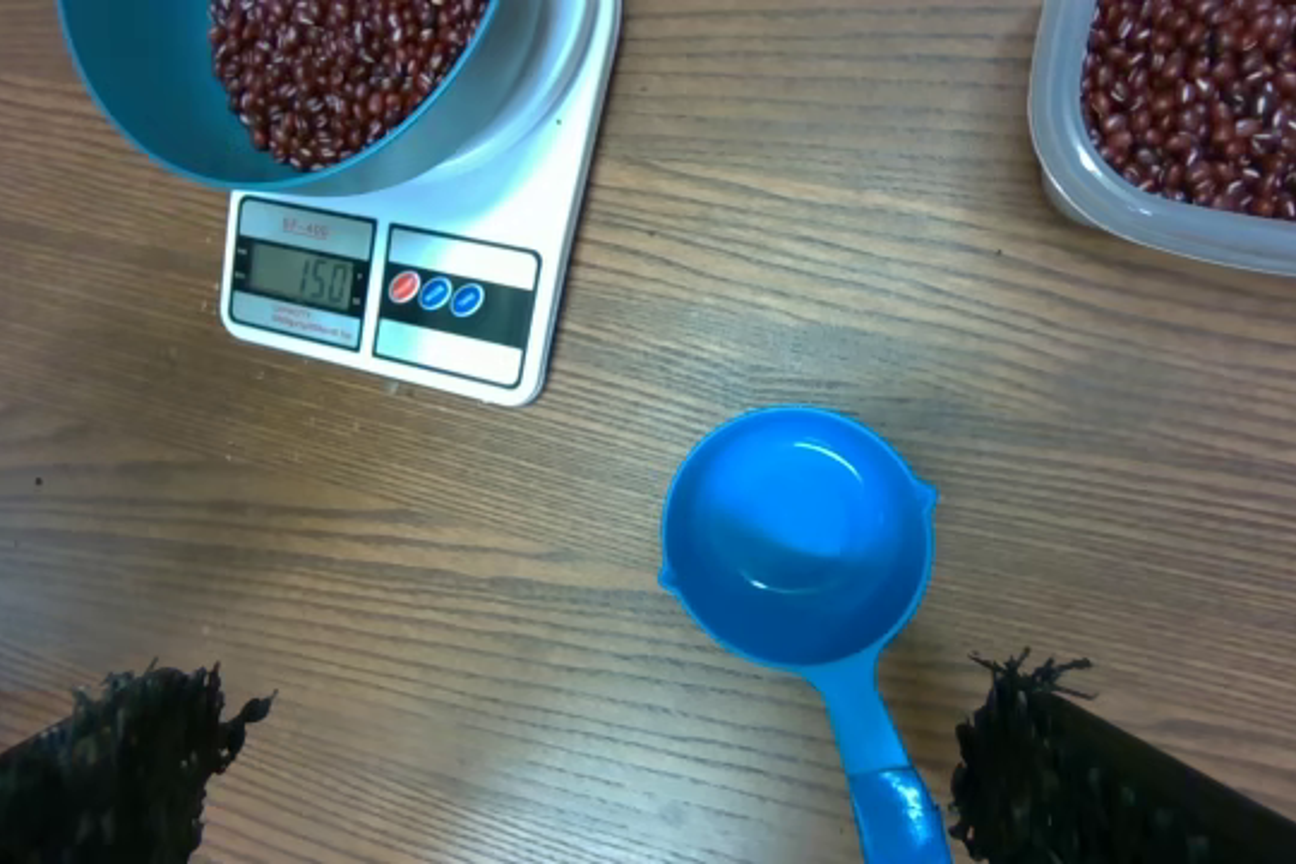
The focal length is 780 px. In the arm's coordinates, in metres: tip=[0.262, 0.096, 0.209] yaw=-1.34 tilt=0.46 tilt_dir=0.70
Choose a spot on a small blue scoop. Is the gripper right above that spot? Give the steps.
Small blue scoop: at (798, 531)
Going straight down, the gripper lands at: (720, 515)
Error right in the image ≈ 0.027 m
Error up in the image ≈ -0.006 m
Image right, in the arm's axes = (cos(yaw), sin(yaw)) = (cos(-1.34), sin(-1.34)) = (0.229, -0.973)
Image up, in the arm's axes = (-sin(yaw), cos(yaw)) = (0.973, 0.229)
Move = error right * image right + error up * image up = 0.027 * (0.229, -0.973) + (-0.006) * (0.973, 0.229) = (0.000, -0.028) m
Target = tip + move = (0.262, 0.096) + (0.000, -0.028) = (0.262, 0.068) m
Distance to move = sqrt(0.000^2 + (-0.028)^2) = 0.028 m
Lined up (within 0.02 m)? 0.028 >= 0.02, so no
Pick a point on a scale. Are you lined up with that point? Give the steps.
Scale: at (394, 284)
Going straight down, the gripper lands at: (720, 515)
Error right in the image ≈ -0.136 m
Error up in the image ≈ 0.090 m
Image right, in the arm's axes = (cos(yaw), sin(yaw)) = (cos(-1.34), sin(-1.34)) = (0.229, -0.973)
Image up, in the arm's axes = (-sin(yaw), cos(yaw)) = (0.973, 0.229)
Move = error right * image right + error up * image up = -0.136 * (0.229, -0.973) + 0.090 * (0.973, 0.229) = (0.056, 0.153) m
Target = tip + move = (0.262, 0.096) + (0.056, 0.153) = (0.318, 0.249) m
Distance to move = sqrt(0.056^2 + 0.153^2) = 0.163 m
Lined up (within 0.02 m)? 0.163 >= 0.02, so no
